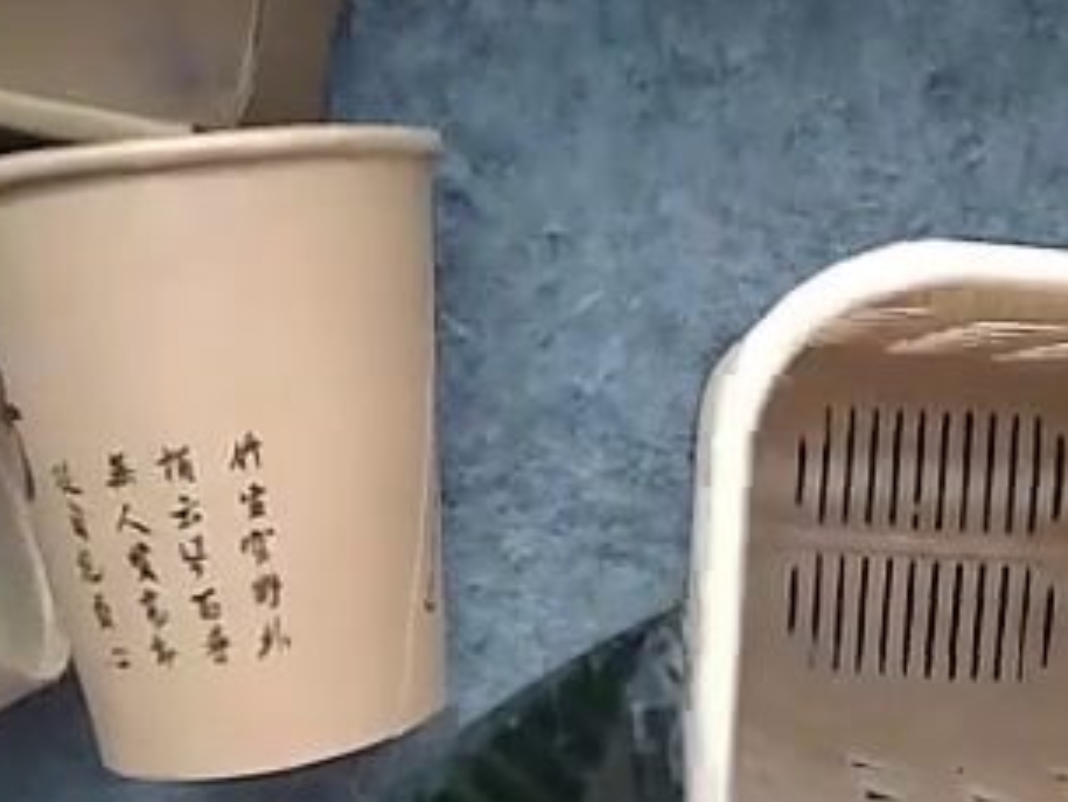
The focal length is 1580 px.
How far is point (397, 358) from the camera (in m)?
0.234
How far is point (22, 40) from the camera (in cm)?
27.4
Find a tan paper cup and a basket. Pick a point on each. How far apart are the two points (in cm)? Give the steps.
Tan paper cup: at (204, 309), depth ≈ 21.3 cm
Basket: at (1031, 502), depth ≈ 26.9 cm
Offset across the image ≈ 12.5 cm
Depth offset = 26.9 − 21.3 = 5.6 cm
Straight-line distance = √(offset across the image² + depth offset²) = √(12.5² + 5.6²) = 13.7 cm
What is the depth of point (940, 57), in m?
0.282
